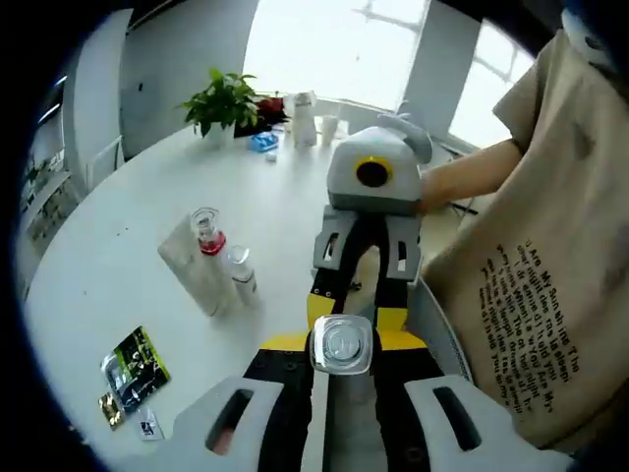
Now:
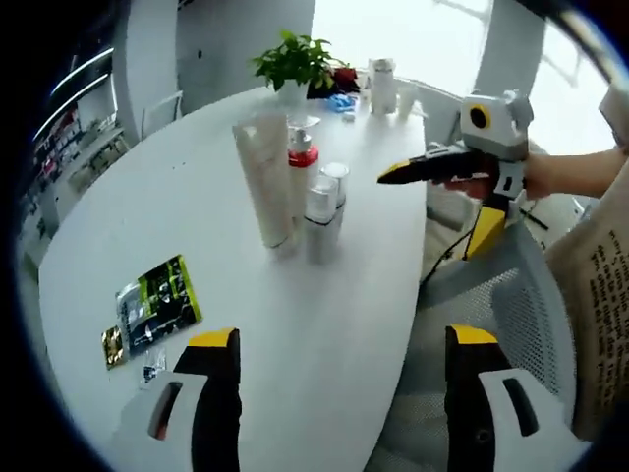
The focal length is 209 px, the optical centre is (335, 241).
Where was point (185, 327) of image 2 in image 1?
[161, 386]
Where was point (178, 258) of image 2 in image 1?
[140, 329]
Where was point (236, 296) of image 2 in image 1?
[192, 356]
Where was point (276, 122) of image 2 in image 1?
[186, 229]
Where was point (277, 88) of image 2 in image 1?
[205, 133]
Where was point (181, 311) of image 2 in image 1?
[154, 373]
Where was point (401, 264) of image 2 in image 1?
hidden
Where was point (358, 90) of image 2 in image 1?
[285, 121]
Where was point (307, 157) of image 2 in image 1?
[216, 246]
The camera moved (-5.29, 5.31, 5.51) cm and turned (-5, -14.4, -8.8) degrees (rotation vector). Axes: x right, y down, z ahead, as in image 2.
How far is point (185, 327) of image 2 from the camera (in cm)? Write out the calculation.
Match in image 1: (161, 386)
Lens distortion: too large to triangulate
Estimated depth ≈ 19.1 cm
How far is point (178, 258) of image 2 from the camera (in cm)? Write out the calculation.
Match in image 1: (140, 329)
Lens distortion: too large to triangulate
Estimated depth ≈ 24.9 cm
